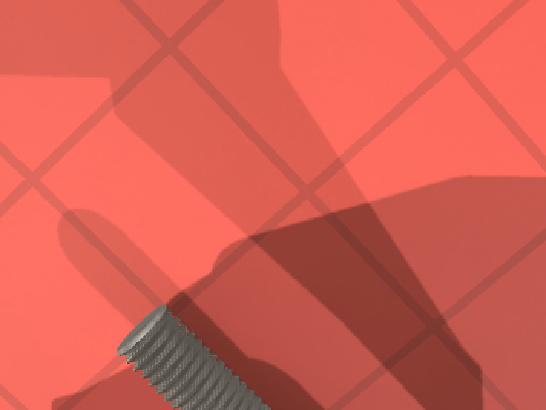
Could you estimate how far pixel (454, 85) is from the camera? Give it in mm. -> Close to 102mm.
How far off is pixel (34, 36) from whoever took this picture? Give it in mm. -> Somewhere near 106mm.
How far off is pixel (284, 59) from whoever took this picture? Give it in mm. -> Depth: 103mm.
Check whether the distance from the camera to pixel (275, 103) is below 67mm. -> no
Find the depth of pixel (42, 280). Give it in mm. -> Roughly 115mm.
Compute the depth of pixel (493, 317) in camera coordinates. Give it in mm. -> About 110mm from the camera.
